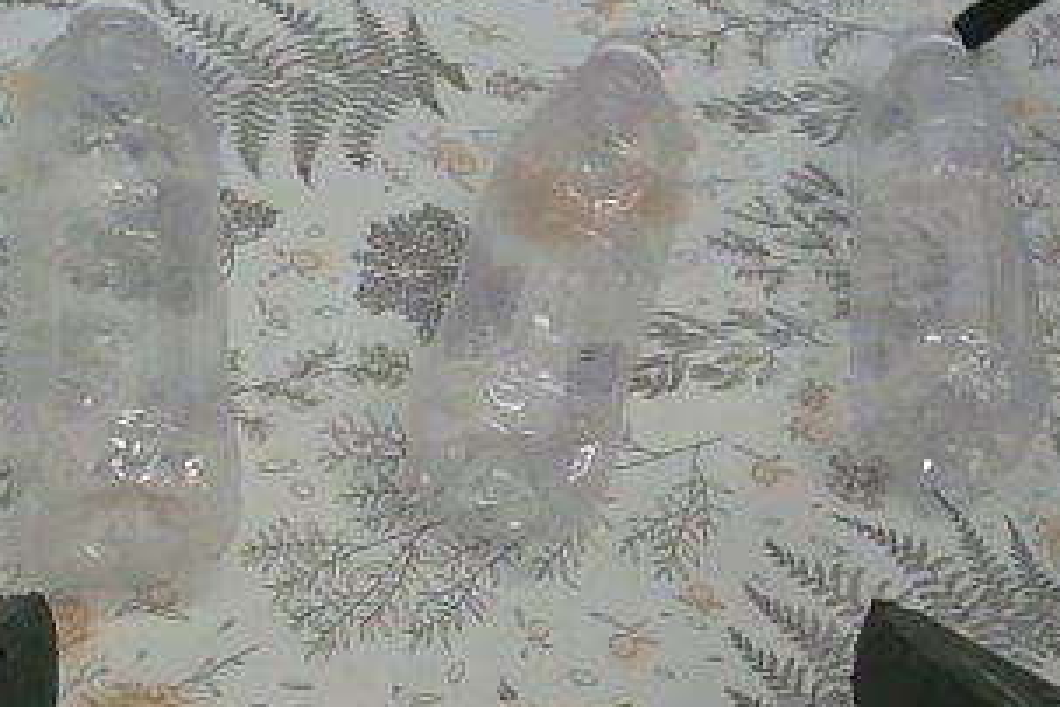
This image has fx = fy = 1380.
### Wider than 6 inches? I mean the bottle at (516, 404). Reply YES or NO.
NO

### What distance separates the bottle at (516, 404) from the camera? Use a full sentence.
The picture puts the bottle at (516, 404) at a depth of 17.5 inches.

